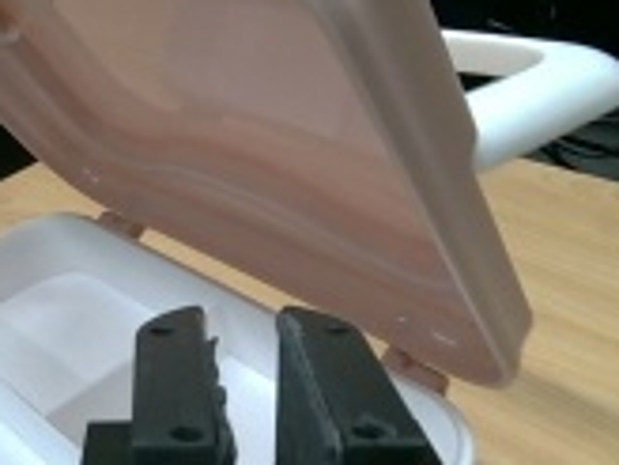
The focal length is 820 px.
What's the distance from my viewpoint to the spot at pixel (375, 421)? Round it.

3 in from the camera.

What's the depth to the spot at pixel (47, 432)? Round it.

It's about 9 in away.

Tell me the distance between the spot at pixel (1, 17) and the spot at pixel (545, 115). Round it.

Just about 7 in.

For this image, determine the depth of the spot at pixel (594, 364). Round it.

Close to 17 in.

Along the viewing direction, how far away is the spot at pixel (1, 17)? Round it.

I'd say 11 in.

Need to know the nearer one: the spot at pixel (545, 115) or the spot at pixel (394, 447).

The spot at pixel (394, 447), it seems.

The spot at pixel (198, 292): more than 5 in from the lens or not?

yes

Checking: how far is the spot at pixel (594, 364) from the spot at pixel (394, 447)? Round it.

Roughly 15 in.

